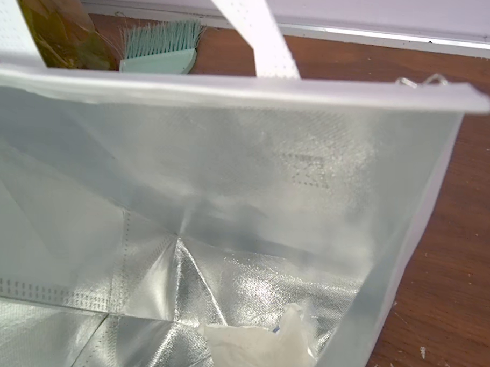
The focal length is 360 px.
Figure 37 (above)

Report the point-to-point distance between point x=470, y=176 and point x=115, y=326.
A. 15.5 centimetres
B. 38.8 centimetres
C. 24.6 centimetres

B

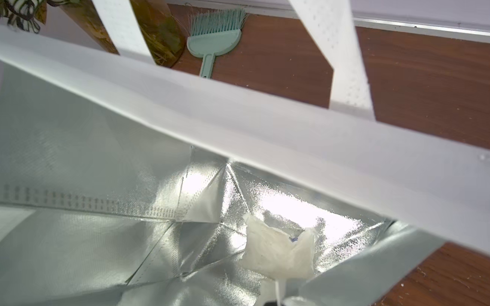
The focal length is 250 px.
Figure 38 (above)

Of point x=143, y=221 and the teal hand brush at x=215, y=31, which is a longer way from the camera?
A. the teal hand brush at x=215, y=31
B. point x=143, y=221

A

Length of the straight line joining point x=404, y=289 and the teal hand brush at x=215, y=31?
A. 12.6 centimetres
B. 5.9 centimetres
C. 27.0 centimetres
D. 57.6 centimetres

D

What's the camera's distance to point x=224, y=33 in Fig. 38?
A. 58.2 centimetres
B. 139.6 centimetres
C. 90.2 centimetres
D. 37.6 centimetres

A

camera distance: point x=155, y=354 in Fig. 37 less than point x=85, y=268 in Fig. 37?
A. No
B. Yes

A

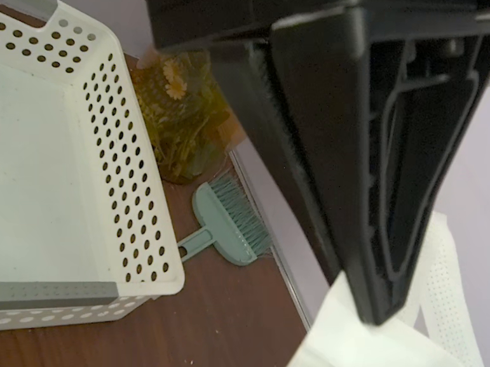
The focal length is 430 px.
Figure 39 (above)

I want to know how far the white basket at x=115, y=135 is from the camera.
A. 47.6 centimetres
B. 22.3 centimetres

A

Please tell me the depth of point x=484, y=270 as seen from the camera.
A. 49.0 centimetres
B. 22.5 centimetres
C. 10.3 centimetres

A

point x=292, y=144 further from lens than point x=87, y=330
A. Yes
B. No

B

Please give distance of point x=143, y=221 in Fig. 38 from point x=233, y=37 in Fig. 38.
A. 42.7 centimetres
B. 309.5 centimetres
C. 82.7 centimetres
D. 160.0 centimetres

A

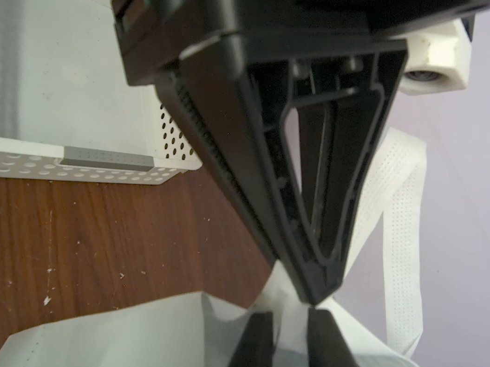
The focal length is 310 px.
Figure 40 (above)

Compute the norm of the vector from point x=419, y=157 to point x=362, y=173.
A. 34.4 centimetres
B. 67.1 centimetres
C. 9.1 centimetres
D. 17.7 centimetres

C

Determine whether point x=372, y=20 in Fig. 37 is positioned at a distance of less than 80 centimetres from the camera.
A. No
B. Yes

B

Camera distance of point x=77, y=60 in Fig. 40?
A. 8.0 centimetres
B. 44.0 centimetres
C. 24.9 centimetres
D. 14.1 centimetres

B

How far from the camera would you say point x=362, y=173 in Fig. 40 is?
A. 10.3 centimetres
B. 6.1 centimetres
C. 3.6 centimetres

A

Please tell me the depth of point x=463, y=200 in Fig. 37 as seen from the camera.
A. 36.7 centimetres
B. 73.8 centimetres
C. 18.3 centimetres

A

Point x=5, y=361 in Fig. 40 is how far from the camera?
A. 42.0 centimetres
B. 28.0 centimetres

B

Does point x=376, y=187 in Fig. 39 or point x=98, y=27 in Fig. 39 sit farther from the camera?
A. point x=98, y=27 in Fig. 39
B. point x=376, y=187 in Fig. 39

A

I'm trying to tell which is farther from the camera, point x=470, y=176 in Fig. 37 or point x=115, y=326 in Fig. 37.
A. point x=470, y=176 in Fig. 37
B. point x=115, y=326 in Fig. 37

A

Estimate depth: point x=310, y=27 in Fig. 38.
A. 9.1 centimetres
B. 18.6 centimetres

A

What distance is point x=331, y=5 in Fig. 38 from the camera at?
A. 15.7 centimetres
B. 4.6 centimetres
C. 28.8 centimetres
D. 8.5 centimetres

D

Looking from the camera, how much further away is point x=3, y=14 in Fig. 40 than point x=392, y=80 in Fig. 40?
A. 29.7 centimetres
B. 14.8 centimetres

A

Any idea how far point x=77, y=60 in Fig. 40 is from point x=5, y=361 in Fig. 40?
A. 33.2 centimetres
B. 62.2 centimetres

A

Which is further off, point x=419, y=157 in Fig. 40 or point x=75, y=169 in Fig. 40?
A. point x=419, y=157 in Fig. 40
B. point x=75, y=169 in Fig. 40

B

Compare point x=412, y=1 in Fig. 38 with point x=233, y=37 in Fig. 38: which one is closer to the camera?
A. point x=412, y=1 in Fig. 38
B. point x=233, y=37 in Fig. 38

A

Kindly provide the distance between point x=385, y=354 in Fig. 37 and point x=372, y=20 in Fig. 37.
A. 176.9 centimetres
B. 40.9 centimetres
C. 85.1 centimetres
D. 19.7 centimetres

B

